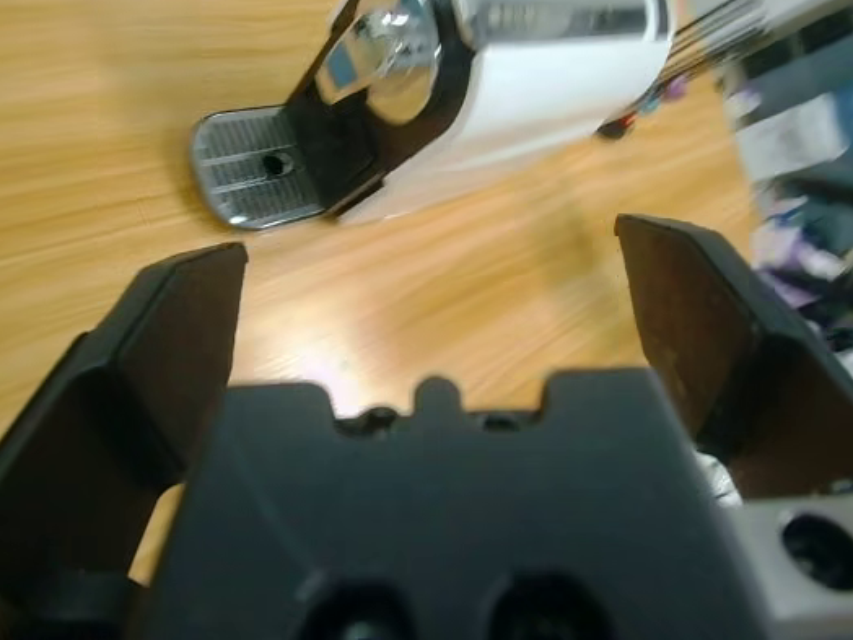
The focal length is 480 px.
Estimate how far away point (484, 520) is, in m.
0.044
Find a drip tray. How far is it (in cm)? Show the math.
Location: (249, 163)
Endpoints: (232, 111), (270, 225)
Span in pixels = sqrt((270 - 232)**2 + (225 - 111)**2) = 120 px
True span ~ 8.2 cm
Distance = focal length * true span / span in pixels = 480 * 8.2 / 120 = 32.8 cm
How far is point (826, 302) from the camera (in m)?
0.415
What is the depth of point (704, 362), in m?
0.084
